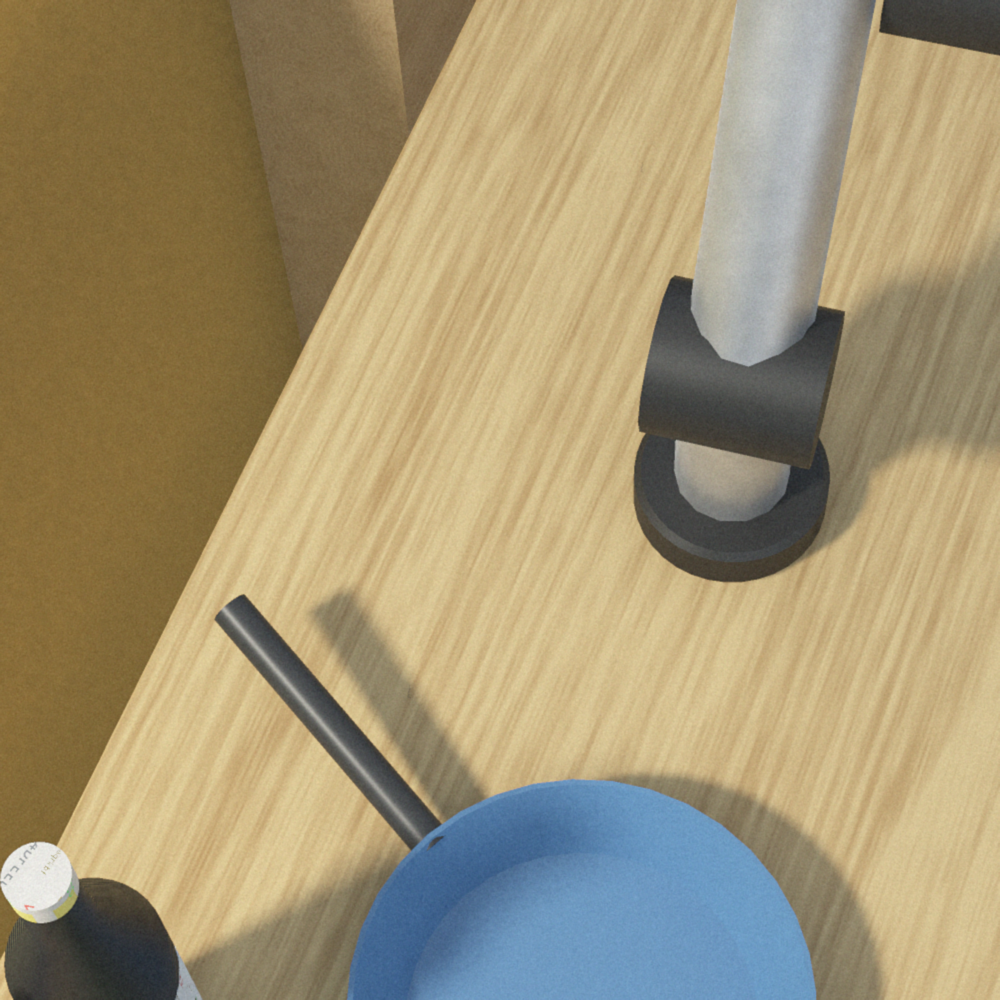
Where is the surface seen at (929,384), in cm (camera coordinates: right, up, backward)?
(25.5, 6.9, -149.8)

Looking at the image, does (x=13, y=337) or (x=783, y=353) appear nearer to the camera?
(x=783, y=353)

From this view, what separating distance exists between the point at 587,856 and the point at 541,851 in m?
0.03

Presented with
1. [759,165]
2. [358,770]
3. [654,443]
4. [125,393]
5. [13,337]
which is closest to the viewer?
[759,165]

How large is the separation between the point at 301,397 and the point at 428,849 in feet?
1.03

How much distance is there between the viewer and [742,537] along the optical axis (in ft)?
4.65

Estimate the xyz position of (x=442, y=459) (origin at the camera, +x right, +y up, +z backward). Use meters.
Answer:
(-0.034, 0.024, -1.487)

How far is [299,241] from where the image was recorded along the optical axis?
2064mm

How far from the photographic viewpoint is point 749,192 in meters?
1.24

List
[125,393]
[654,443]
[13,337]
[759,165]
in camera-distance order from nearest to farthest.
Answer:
[759,165]
[654,443]
[13,337]
[125,393]

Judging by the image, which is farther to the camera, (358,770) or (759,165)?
(358,770)

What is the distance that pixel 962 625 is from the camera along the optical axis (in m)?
1.43

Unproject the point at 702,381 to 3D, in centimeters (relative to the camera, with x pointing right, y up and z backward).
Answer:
(10.4, 6.1, -129.9)

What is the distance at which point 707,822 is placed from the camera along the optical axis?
133.0cm

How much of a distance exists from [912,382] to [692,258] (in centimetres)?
15.6

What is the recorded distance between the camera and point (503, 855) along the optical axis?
1360 mm

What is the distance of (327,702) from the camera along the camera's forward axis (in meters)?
1.35

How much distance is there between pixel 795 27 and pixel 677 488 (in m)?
0.34

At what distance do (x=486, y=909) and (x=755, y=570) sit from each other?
24.6cm

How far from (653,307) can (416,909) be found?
1.339 feet

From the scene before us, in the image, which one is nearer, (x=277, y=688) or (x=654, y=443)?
(x=277, y=688)

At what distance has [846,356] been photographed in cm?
150.9

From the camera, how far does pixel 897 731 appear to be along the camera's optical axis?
4.590 feet
